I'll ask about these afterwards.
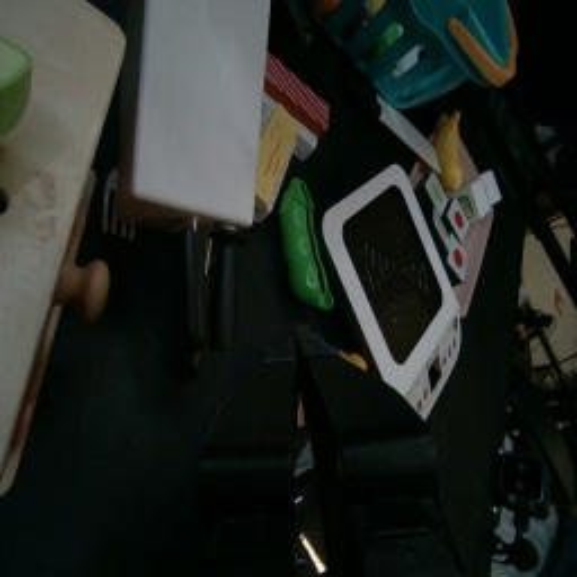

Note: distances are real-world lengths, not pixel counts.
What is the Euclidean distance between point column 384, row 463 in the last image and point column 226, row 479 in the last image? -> I'd say 32mm.
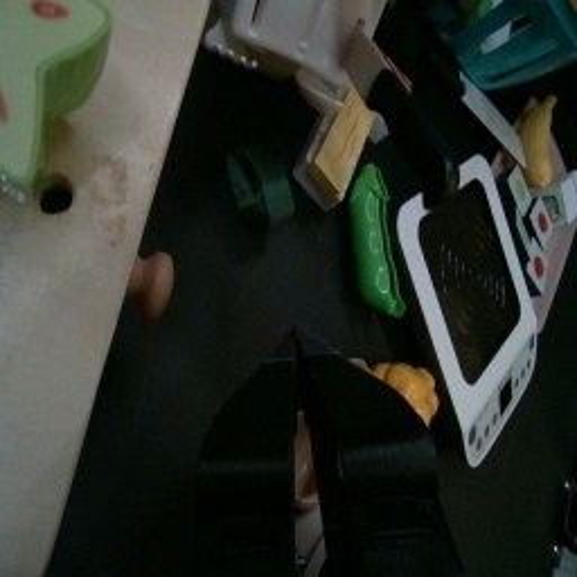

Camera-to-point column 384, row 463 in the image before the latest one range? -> Approximately 71mm.
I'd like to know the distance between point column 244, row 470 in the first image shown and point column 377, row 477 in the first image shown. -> I get 27mm.
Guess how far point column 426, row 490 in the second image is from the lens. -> Maybe 71mm.
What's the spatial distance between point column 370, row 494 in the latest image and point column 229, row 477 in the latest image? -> Approximately 28mm.
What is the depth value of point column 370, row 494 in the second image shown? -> It's about 70mm away.
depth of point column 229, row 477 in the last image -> About 69mm from the camera.
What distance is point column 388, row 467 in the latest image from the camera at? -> Roughly 71mm from the viewpoint.
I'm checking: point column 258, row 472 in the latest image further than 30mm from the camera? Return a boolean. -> True
